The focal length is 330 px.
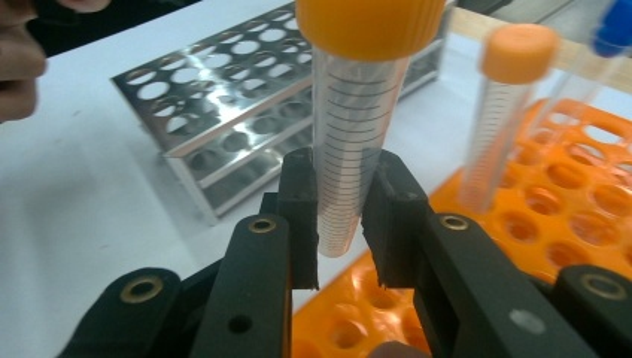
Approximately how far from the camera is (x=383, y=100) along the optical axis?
6.4 centimetres

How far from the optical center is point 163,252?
0.21 meters

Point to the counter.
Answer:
(90, 194)

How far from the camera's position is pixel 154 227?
0.746ft

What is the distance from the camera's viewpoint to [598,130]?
0.19 metres

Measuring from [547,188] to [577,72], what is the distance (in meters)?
0.06

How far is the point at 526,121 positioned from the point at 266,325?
206mm

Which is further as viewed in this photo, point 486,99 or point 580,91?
point 580,91

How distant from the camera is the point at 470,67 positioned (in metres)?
0.31

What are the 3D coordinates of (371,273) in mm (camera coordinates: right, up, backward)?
(25, -42, -142)

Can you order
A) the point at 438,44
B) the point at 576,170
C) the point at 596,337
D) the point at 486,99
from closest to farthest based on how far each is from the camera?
the point at 596,337 < the point at 486,99 < the point at 576,170 < the point at 438,44

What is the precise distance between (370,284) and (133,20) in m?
0.54

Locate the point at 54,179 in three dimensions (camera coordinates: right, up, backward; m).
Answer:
(-0.217, -0.001, -0.267)

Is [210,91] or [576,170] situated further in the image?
[210,91]

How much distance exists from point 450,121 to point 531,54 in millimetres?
179

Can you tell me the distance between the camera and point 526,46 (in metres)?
0.10

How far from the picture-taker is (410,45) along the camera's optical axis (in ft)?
0.17

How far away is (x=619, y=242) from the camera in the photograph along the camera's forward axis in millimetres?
140

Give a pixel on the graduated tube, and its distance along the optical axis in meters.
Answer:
(351, 140), 0.072 meters
